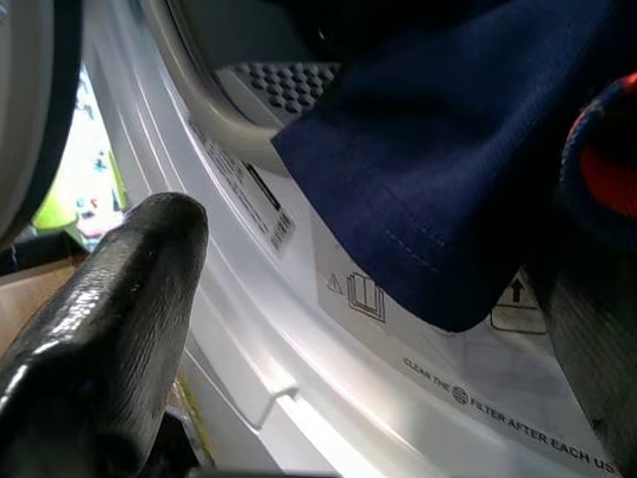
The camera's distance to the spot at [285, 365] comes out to 213 mm.
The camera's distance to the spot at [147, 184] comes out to 262 mm.
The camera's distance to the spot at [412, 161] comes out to 83 mm.
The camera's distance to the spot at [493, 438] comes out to 138 mm.
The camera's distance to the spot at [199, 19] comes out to 234 mm.
